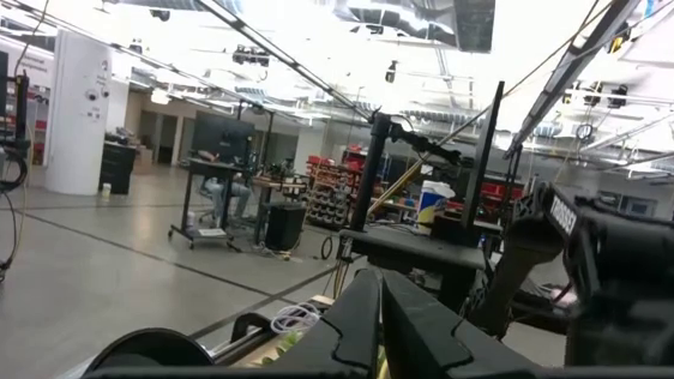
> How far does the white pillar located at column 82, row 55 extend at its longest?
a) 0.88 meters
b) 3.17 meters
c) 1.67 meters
c
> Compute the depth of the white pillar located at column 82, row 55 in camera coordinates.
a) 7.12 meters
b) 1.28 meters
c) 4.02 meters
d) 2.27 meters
c
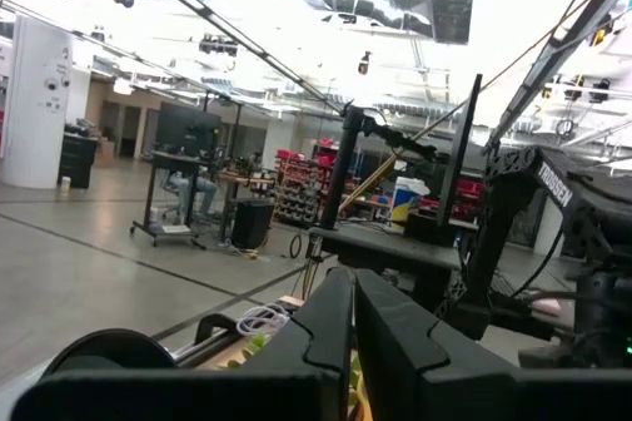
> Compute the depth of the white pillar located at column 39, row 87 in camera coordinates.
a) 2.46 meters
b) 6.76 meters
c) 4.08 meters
c
